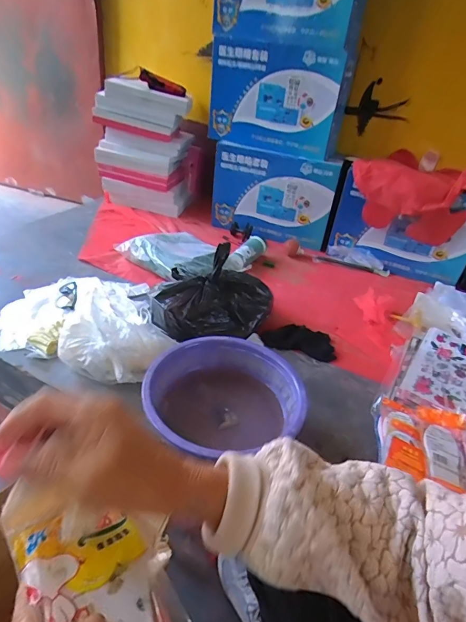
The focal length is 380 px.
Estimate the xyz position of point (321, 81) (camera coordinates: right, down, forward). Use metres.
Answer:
(0.266, -0.692, 1.167)

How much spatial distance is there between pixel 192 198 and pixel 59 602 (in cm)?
157.0

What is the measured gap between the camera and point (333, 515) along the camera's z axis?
0.912 ft

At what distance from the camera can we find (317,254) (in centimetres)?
140.0

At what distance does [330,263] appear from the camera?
1395mm

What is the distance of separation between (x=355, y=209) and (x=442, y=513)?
3.884 ft

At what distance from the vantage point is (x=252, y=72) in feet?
4.13

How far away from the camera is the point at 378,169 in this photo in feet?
3.82

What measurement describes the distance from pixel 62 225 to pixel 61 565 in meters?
1.36

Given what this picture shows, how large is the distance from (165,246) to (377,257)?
2.412ft

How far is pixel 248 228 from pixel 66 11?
1153 millimetres

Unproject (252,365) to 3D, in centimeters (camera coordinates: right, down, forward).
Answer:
(4.2, 11.5, 81.9)

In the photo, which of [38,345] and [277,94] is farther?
[277,94]

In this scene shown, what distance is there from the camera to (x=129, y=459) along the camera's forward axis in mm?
241

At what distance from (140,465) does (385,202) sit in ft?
3.98

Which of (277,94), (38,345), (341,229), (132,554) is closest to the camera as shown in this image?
(132,554)

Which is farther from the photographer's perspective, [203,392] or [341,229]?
[341,229]

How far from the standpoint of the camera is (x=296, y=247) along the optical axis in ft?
4.58

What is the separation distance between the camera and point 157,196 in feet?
5.06

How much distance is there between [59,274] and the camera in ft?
3.72

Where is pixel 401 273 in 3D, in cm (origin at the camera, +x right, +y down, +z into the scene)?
(59.4, -13.3, 135.7)

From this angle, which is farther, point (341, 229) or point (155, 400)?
point (341, 229)

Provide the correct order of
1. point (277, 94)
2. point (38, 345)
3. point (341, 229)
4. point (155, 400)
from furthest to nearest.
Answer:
point (341, 229), point (277, 94), point (38, 345), point (155, 400)
